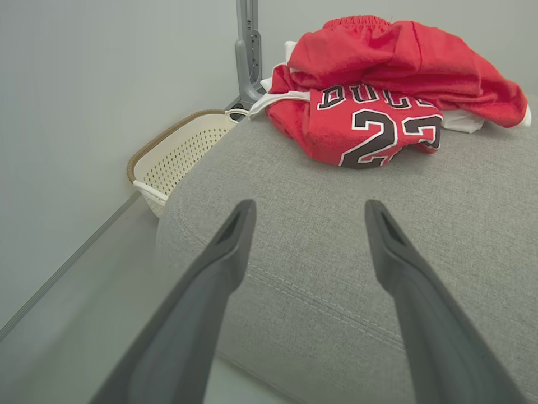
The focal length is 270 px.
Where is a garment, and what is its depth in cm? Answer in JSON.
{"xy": [385, 90], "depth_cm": 29.2}
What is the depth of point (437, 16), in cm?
67.1
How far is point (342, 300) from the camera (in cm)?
21.1
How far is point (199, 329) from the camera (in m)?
0.064
